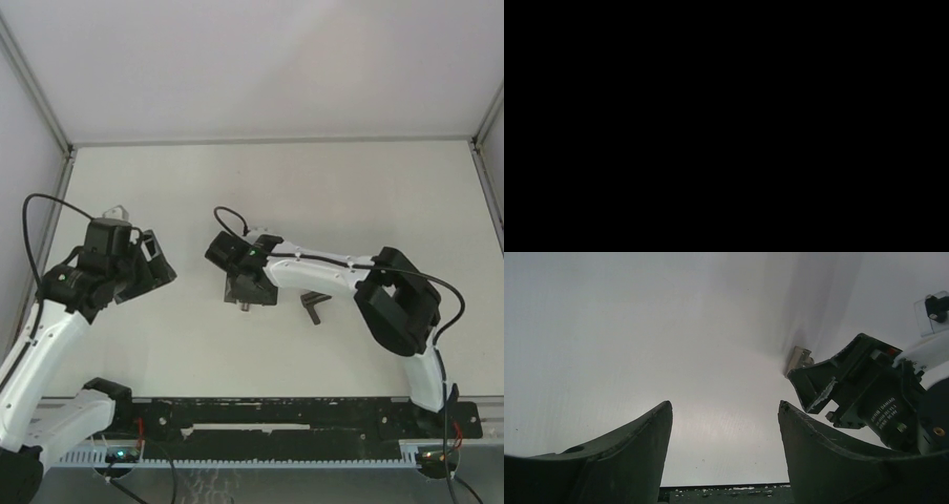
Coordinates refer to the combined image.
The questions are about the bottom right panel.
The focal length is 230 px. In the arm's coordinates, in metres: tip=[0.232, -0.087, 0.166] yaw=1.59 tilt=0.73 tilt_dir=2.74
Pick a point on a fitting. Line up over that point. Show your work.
Fitting: pixel (802, 357)
Going straight down, the gripper lands at: (685, 367)
Error right in the picture ≈ 0.173 m
Error up in the picture ≈ 0.006 m
Picture right, in the arm's axes = (cos(yaw), sin(yaw)) = (cos(1.59), sin(1.59)) = (-0.019, 1.000)
Picture up, in the arm's axes = (-sin(yaw), cos(yaw)) = (-1.000, -0.019)
Move = error right · picture right + error up · picture up = 0.173 · (-0.019, 1.000) + 0.006 · (-1.000, -0.019) = (-0.009, 0.173) m
Target = tip + move = (0.232, -0.087) + (-0.009, 0.173) = (0.223, 0.086) m
Length of the move = √((-0.009)² + 0.173²) = 0.173 m
Already lined up (within 0.02 m)? 0.173 ≥ 0.02, so no
